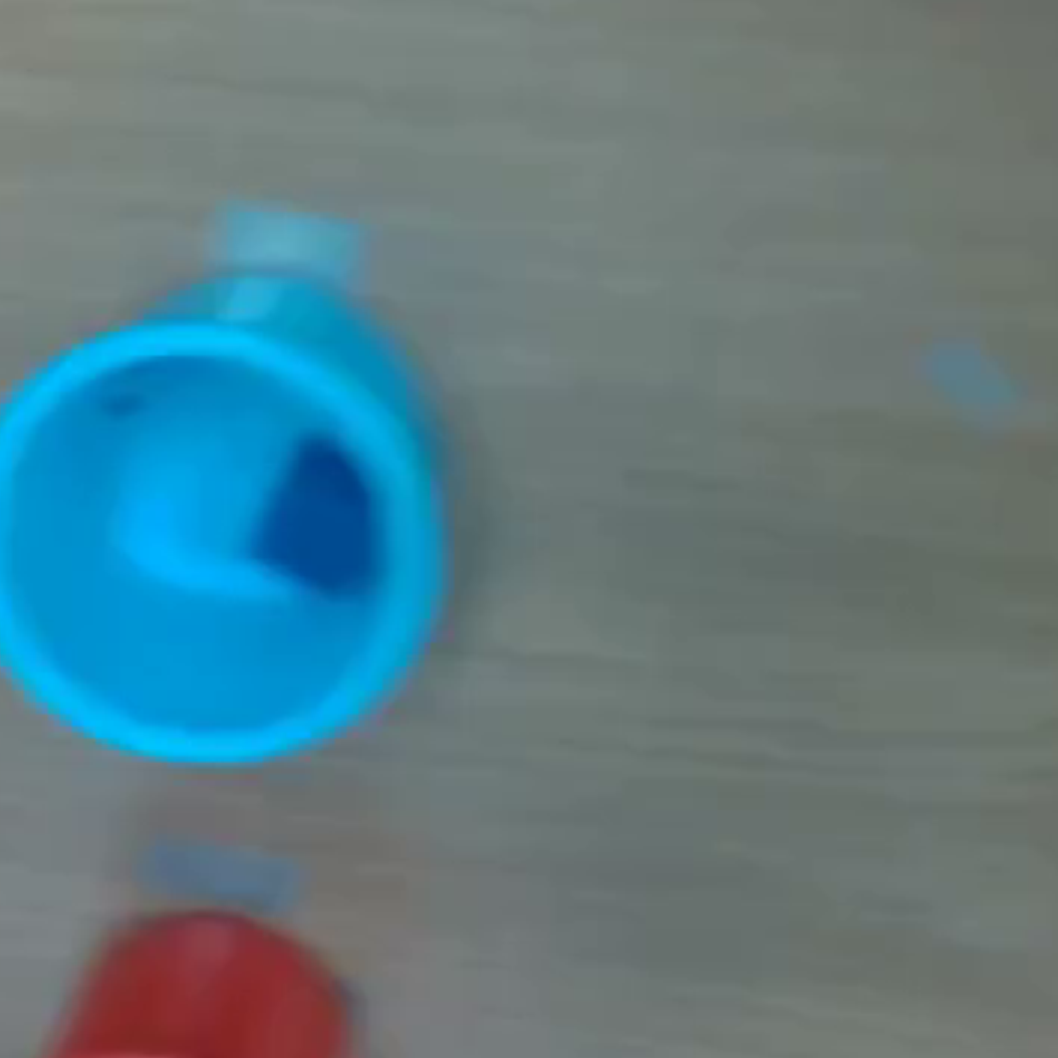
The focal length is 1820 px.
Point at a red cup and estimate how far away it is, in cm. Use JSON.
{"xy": [201, 1005], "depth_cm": 45.8}
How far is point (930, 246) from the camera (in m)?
0.407
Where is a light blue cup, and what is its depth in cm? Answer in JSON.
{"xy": [201, 506], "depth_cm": 44.5}
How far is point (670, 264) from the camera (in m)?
0.415
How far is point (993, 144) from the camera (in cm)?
39.6
